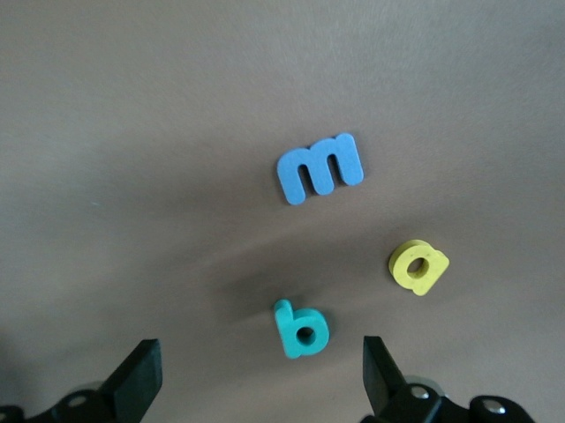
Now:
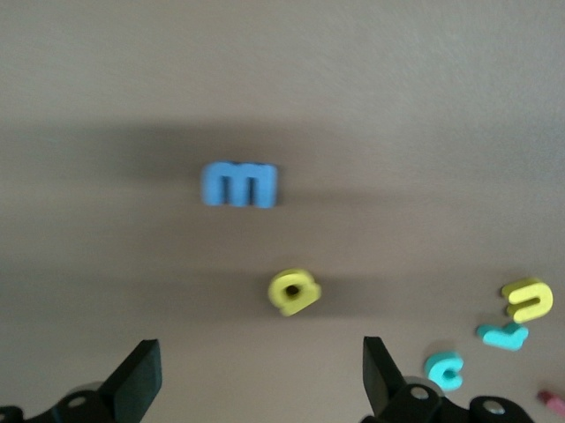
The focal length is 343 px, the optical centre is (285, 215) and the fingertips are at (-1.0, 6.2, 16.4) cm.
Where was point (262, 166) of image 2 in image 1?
[337, 137]
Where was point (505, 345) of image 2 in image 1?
out of view
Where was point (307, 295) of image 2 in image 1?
[434, 266]
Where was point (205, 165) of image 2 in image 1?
[278, 160]
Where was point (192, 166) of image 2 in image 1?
[261, 170]
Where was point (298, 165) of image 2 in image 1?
[373, 122]
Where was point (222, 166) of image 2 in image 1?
[296, 154]
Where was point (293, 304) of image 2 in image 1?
[424, 280]
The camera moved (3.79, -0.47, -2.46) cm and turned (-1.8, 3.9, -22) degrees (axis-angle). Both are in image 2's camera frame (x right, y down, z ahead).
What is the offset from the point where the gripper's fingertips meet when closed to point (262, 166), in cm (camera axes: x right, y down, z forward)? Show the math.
In image 1: (337, 137)
Lens distortion: small
Without the rotation = (337, 137) rotated by (1.8, -3.9, 22) degrees = (341, 147)
Disparity in x = 341 - 262 = 79 px
Pixels from centre = 341 - 285 = 56 px
Depth = (focal length · move right - pixels from centre · move ahead) / disparity = (343 · 3.79 - 56 · (-2.46)) / 79 = (1299.97 - (-137.76)) / 79 = 1437.73 / 79 = 18.2 cm
Right of the camera = (x - centre x) · depth / focal length = (262 - 285) · 18.2 / 343 = -1.2 cm
Down from the camera = (y - centre y) · depth / focal length = (166 - 215) · 18.2 / 343 = -2.6 cm
Offset = (right, down, depth) - fingertips = (-1.2, -2.6, 18.2) - (-1.0, 6.2, 16.4) = (-0.2, -8.8, 1.8) cm
Between the fingers? no
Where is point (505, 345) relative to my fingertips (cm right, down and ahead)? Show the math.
In image 1: out of view, so can't triangulate
Depth by eye ≈ 21.0 cm
Right of the camera ≈ 13.6 cm
Down from the camera ≈ 8.1 cm
Offset = (right, down, depth) - fingertips = (13.6, 8.1, 21.0) - (-1.0, 6.2, 16.4) = (14.6, 1.9, 4.6) cm
Between the fingers? no
